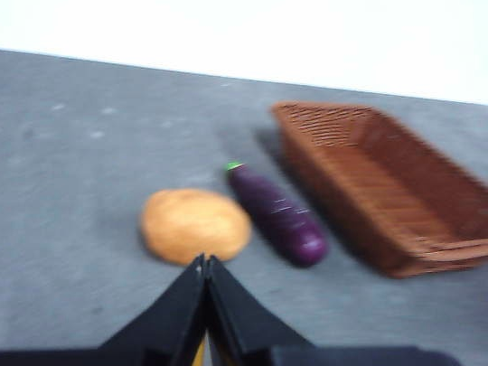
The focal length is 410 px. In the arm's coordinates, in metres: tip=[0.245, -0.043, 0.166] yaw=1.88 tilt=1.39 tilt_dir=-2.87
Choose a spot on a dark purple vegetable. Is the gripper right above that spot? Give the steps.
Dark purple vegetable: at (287, 225)
Where the gripper would land: below the image
Offset right in the image ≈ 0.098 m
Offset up in the image ≈ 0.195 m
Image right, in the arm's axes = (cos(yaw), sin(yaw)) = (cos(1.88), sin(1.88)) = (-0.304, 0.953)
Image up, in the arm's axes = (-sin(yaw), cos(yaw)) = (-0.953, -0.304)
Move = offset right × image right + offset up × image up = 0.098 × (-0.304, 0.953) + 0.195 × (-0.953, -0.304) = (-0.216, 0.034) m
Target = tip + move = (0.245, -0.043) + (-0.216, 0.034) = (0.029, -0.009) m
Length of the move = √((-0.216)² + 0.034²) = 0.219 m
Lined up (within 0.02 m)? 0.219 ≥ 0.02, so no
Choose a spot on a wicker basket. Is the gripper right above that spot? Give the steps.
Wicker basket: at (412, 211)
Where the gripper would land: below the image
Offset right in the image ≈ 0.276 m
Offset up in the image ≈ 0.300 m
Image right, in the arm's axes = (cos(yaw), sin(yaw)) = (cos(1.88), sin(1.88)) = (-0.304, 0.953)
Image up, in the arm's axes = (-sin(yaw), cos(yaw)) = (-0.953, -0.304)
Move = offset right × image right + offset up × image up = 0.276 × (-0.304, 0.953) + 0.300 × (-0.953, -0.304) = (-0.370, 0.172) m
Target = tip + move = (0.245, -0.043) + (-0.370, 0.172) = (-0.125, 0.129) m
Length of the move = √((-0.370)² + 0.172²) = 0.408 m
Lined up (within 0.02 m)? 0.408 ≥ 0.02, so no
